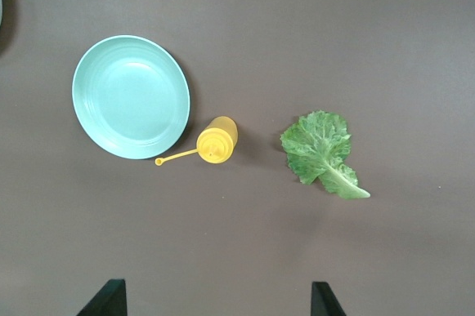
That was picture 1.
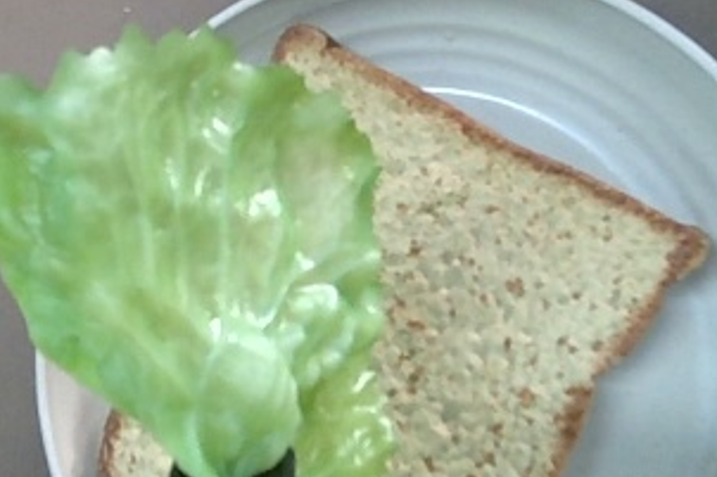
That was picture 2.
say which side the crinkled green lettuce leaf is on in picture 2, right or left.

left

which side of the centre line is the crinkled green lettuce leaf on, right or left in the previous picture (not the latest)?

right

